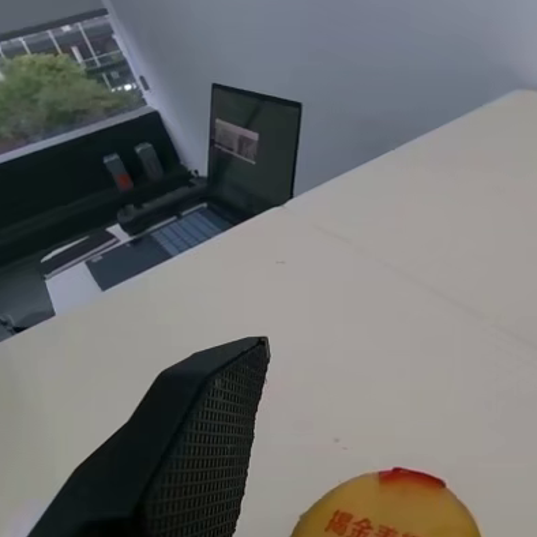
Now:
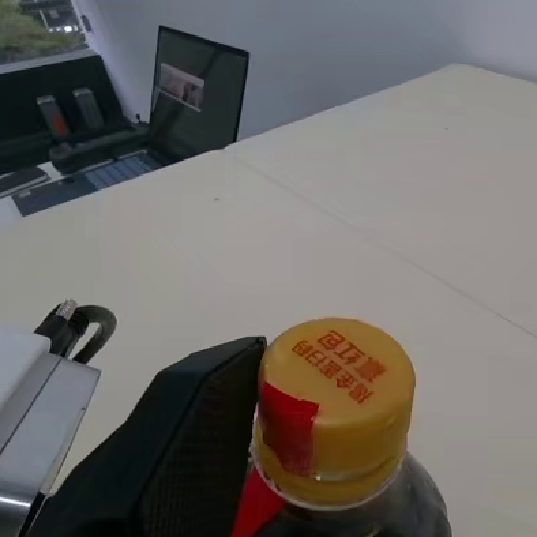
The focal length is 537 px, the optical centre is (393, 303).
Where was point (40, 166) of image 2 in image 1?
[109, 230]
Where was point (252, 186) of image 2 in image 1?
[316, 243]
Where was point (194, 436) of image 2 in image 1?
on the gripper
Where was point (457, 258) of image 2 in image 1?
out of view
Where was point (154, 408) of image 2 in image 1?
on the gripper
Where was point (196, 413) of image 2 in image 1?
on the gripper
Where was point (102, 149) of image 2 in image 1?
[166, 207]
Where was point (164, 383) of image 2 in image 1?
on the gripper
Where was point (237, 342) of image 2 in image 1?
on the gripper
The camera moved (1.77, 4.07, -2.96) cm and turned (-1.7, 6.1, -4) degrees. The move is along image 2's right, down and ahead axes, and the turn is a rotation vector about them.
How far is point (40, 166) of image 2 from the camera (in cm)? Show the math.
Match in image 1: (109, 230)
Lens distortion: too large to triangulate
Estimated depth ≈ 92.3 cm
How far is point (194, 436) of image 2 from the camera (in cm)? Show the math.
Match in image 1: it moves with the camera, so can't triangulate
Estimated depth ≈ 6.9 cm
